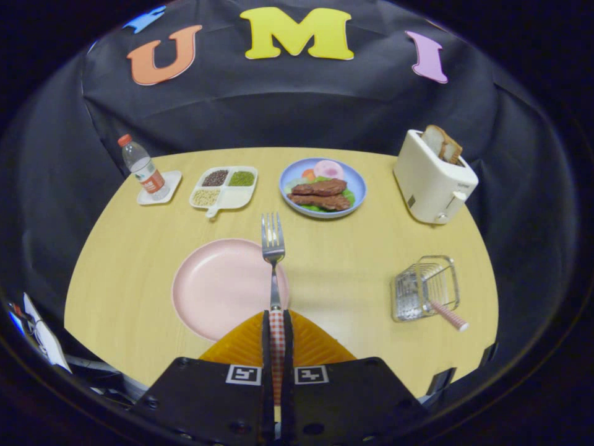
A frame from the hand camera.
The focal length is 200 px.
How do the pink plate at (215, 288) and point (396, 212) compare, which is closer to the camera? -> pink plate at (215, 288)
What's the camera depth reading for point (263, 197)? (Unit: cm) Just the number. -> 45.3
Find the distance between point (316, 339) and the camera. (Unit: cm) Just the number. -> 9.2
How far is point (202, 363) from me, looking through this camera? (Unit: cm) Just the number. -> 5.6
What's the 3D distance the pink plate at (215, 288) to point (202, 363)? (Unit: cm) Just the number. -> 27.5
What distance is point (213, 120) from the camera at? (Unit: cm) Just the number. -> 56.7
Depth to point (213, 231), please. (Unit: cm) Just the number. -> 38.8
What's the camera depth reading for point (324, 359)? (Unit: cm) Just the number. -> 7.2
